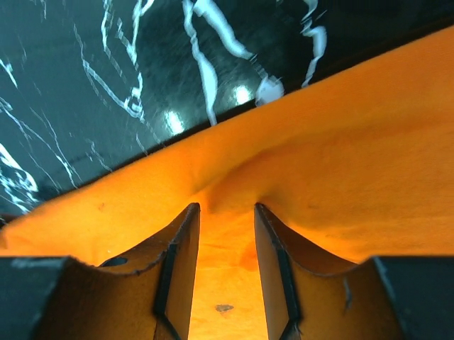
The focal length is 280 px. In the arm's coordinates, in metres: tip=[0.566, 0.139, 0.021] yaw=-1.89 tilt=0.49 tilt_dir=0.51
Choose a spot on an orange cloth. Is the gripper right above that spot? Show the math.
Orange cloth: at (347, 157)
Spot straight below the gripper: (229, 204)
Gap right in the picture ≈ 0.054 m
Gap up in the picture ≈ 0.039 m
Picture right, in the arm's axes = (cos(yaw), sin(yaw)) = (cos(-1.89), sin(-1.89)) = (-0.314, -0.949)
Picture up, in the arm's axes = (-sin(yaw), cos(yaw)) = (0.949, -0.314)
Move = gap right × picture right + gap up × picture up = 0.054 × (-0.314, -0.949) + 0.039 × (0.949, -0.314) = (0.020, -0.063) m
Goal = tip + move = (0.566, 0.139) + (0.020, -0.063) = (0.586, 0.076) m
Length of the move = √(0.020² + (-0.063)²) = 0.066 m
Lined up (within 0.02 m)? 0.066 ≥ 0.02, so no
